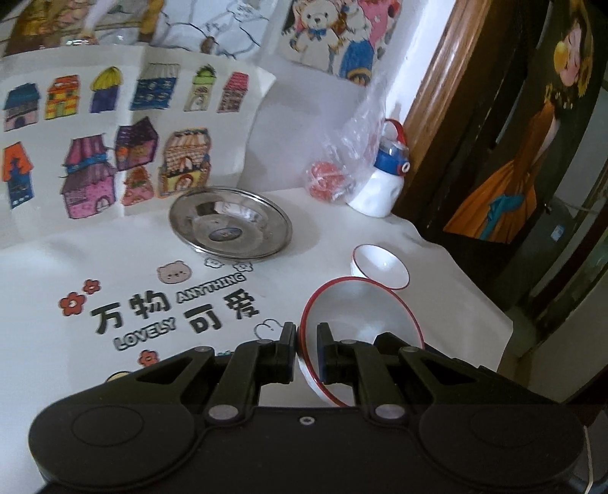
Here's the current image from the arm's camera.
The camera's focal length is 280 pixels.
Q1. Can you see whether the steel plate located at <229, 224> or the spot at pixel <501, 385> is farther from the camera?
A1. The steel plate located at <229, 224>.

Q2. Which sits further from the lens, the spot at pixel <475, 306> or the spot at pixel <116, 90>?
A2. The spot at pixel <475, 306>.

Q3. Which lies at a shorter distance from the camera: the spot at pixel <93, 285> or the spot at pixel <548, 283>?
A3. The spot at pixel <93, 285>.

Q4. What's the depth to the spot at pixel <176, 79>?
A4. 26.3 centimeters.

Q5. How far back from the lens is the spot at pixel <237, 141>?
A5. 39.4 centimeters.

